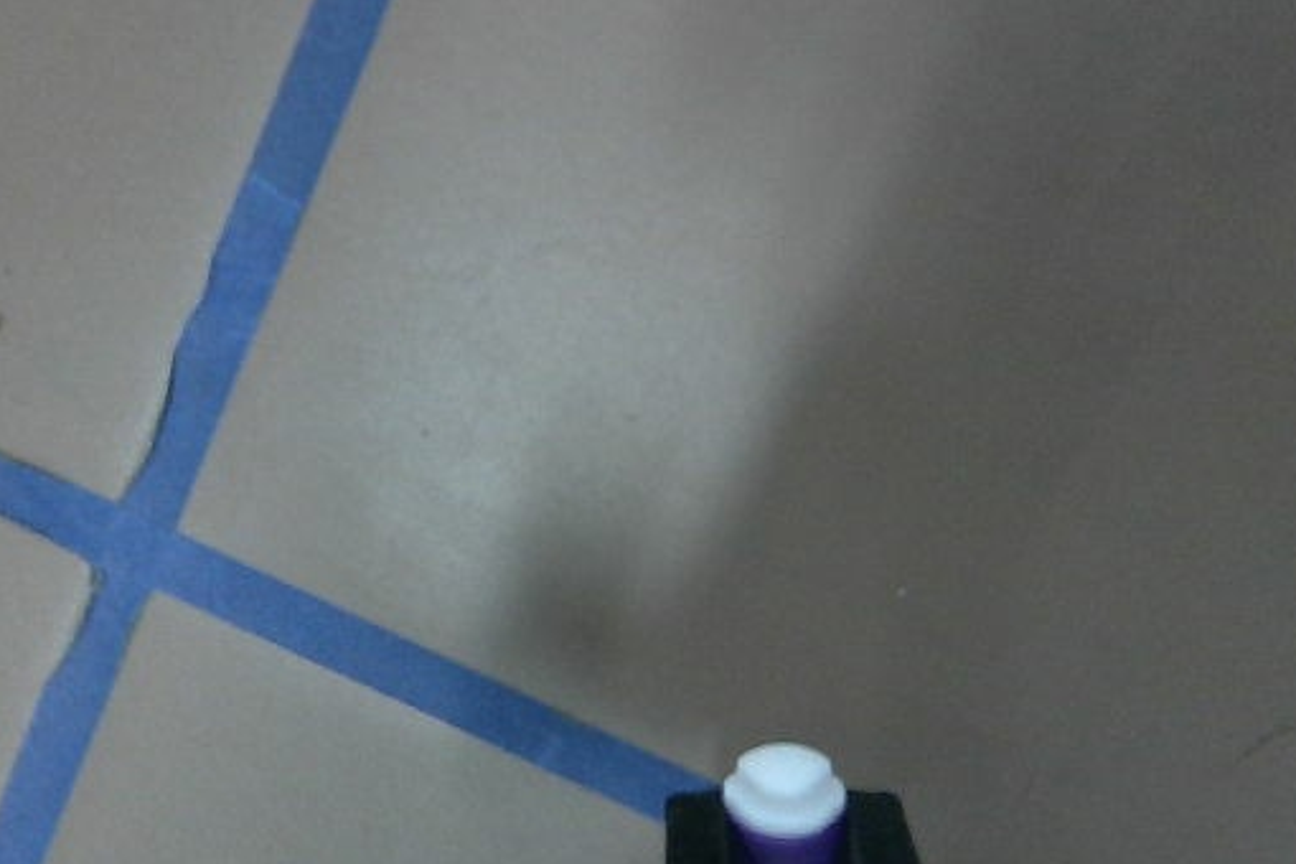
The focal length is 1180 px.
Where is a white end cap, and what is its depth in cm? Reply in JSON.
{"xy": [781, 791], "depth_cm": 14.4}
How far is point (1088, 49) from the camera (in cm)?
17.2
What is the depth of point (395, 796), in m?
0.194
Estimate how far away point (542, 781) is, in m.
0.193
